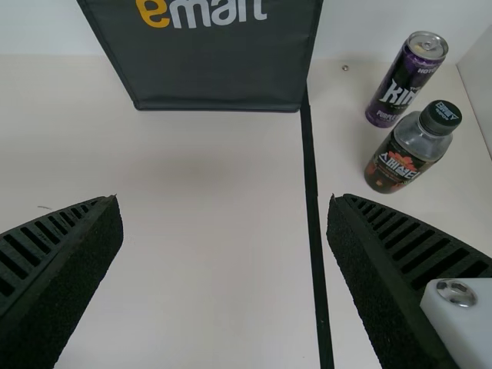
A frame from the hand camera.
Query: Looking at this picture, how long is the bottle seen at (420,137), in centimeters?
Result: About 16.3 cm
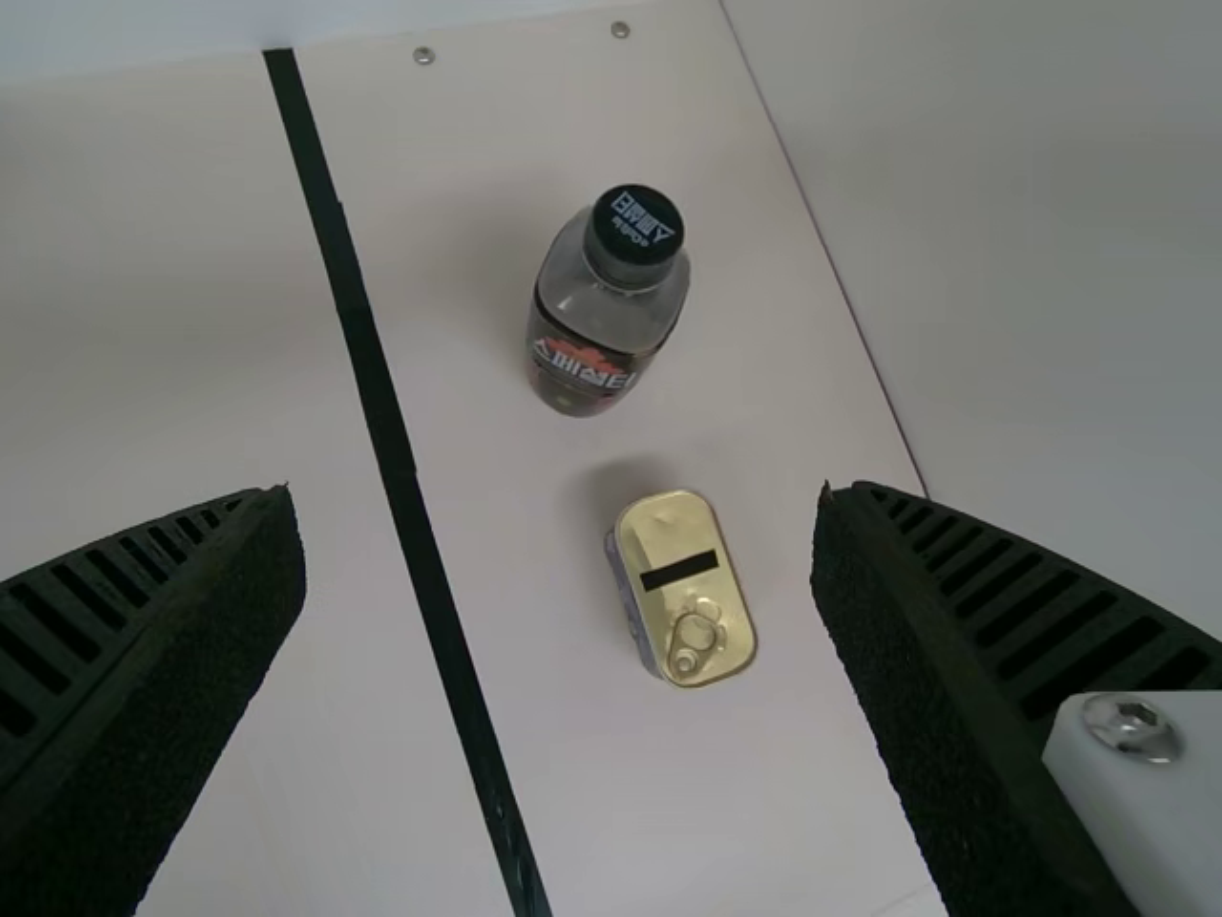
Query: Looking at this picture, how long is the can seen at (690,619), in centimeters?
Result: About 9.9 cm
